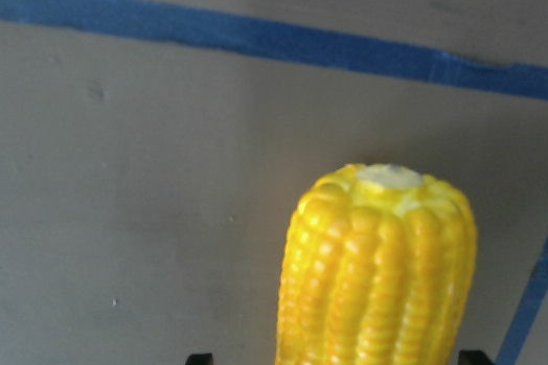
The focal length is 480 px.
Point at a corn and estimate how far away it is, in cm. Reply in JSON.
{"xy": [378, 271], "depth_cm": 11.1}
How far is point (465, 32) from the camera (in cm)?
13.8
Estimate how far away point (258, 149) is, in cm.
14.2
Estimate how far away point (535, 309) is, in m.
0.190
